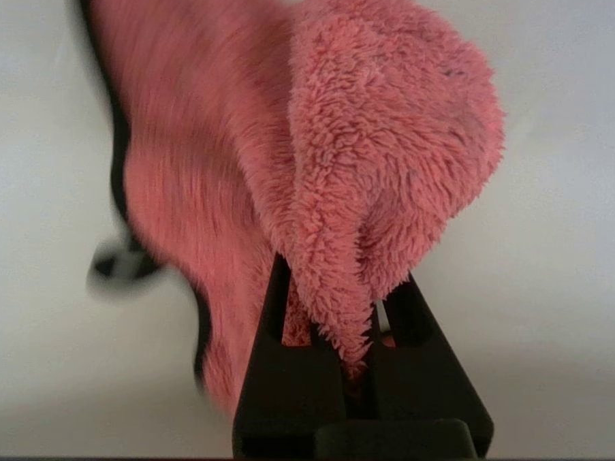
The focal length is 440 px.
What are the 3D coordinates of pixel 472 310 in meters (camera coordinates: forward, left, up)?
(0.201, -0.074, -0.036)

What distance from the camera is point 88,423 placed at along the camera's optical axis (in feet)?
0.694

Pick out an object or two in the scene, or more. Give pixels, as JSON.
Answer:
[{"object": "coral-pink towel", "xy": [331, 150]}]

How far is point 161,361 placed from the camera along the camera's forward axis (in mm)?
213

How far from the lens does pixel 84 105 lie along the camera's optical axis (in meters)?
0.206

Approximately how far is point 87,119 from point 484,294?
0.201m

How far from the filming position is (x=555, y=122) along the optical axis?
203 millimetres

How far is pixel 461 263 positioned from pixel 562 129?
0.075 meters

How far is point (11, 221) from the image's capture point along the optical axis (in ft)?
0.683

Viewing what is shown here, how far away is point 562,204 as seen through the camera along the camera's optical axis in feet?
0.666

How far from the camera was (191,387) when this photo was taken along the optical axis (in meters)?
0.213

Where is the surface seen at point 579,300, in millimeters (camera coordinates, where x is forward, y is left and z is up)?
(198, -119, -31)

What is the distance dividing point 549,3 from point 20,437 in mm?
318

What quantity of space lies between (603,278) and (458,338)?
0.222 ft

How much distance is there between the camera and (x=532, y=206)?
20.4cm
